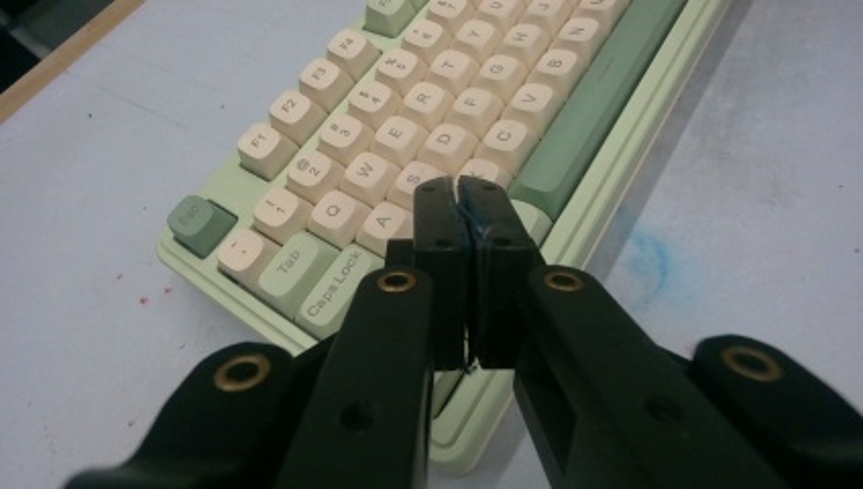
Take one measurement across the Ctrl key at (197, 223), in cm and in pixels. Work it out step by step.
True size ≈ 1.7 cm
Edge pixels: (183, 243), (213, 204)
Apparent size = √((213 − 183)² + (243 − 204)²) = 49 px
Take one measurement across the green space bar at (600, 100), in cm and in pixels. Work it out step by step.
True size ≈ 1.8 cm
Edge pixels: (576, 86), (620, 112)
Apparent size = √((620 − 576)² + (112 − 86)²) = 51 px
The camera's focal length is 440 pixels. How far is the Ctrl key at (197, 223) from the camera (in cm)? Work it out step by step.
Depth = focal length × true size / apparent size = 440 × 1.7 / 49 = 15.3 cm
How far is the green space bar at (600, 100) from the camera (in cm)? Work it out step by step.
Depth = focal length × true size / apparent size = 440 × 1.8 / 51 = 15.5 cm
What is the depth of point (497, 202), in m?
0.097
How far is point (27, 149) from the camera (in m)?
0.283
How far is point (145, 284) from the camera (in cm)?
20.1
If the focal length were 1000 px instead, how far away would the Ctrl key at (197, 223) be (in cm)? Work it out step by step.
Depth = focal length × true size / apparent size = 1000 × 1.7 / 49 = 34.7 cm
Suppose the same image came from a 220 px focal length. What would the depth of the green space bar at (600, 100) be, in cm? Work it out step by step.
Depth = focal length × true size / apparent size = 220 × 1.8 / 51 = 7.8 cm
